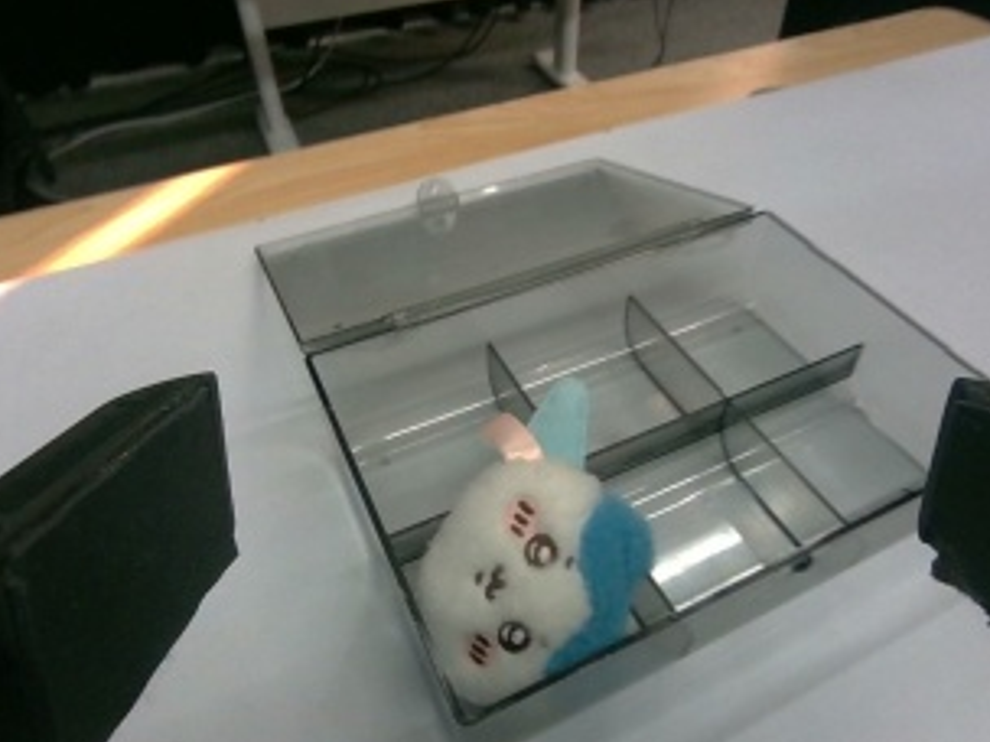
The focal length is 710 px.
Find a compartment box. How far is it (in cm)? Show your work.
Position in the image: (587, 271)
Edges: (367, 503), (877, 297)
Apparent size = √((877 - 367)² + (503 - 297)²) = 550 px
True size ≈ 18.6 cm
Distance = focal length · true size / apparent size = 710 · 18.6 / 550 = 24.0 cm
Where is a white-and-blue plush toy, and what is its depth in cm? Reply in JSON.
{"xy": [538, 551], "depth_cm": 17.5}
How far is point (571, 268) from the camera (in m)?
0.256
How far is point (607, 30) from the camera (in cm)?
210.7
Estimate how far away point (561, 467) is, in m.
0.188
